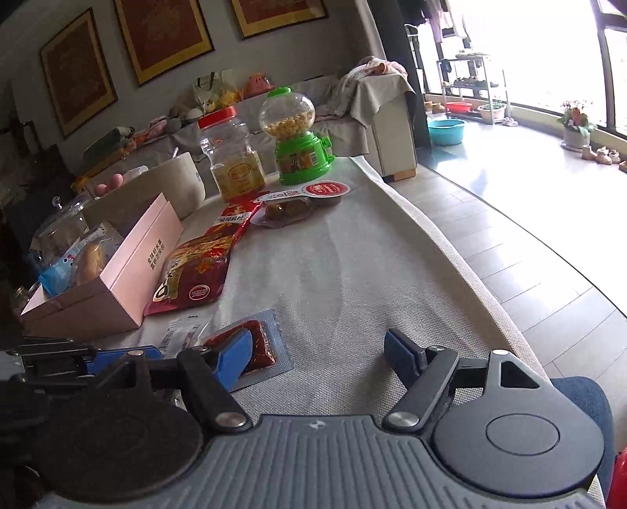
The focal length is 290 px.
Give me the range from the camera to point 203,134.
It's roughly 0.40 m from the lens.
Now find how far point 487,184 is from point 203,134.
It comes to 1.51 m.
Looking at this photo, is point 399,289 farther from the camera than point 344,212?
nope
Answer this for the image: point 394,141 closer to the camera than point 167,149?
yep
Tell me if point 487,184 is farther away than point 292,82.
nope
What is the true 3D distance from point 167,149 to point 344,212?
2.07 m or so.
